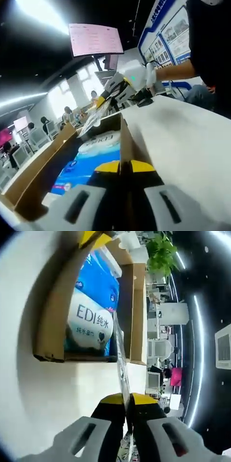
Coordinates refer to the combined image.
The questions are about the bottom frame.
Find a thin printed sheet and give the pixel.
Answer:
(119, 356)

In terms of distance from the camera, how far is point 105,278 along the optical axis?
16.1 cm

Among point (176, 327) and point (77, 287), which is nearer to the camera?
point (77, 287)

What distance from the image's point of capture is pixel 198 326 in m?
2.845

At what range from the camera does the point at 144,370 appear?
81.6 centimetres

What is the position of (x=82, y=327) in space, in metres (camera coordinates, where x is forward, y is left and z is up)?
(0.124, 0.042, 0.025)

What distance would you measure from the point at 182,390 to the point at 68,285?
18.053 feet

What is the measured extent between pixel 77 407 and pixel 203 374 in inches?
157.38

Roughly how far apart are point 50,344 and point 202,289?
420.3 centimetres

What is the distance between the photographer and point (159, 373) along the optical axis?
1.982 m

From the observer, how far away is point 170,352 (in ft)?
7.364

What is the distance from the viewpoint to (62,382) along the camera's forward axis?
15.3 cm

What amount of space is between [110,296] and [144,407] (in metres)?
0.189

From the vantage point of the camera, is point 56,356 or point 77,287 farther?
point 77,287

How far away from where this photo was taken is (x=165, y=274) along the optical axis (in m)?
0.505

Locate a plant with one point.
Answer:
(160,253)

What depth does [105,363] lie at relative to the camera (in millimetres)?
283

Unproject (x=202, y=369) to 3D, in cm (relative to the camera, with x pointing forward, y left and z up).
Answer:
(257.4, -309.7, -84.1)

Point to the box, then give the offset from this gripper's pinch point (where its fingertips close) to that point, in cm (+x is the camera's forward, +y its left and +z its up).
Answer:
(49,317), offset (-4.0, 9.2, 8.7)

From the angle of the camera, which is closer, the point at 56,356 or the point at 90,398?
the point at 56,356
